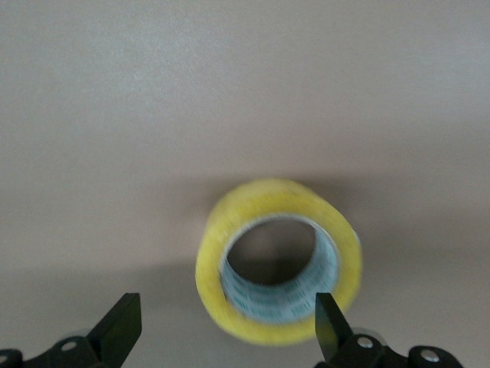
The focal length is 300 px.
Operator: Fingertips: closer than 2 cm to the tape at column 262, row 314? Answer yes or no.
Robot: No
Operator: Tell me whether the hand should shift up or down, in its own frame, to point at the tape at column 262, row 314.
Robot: Down
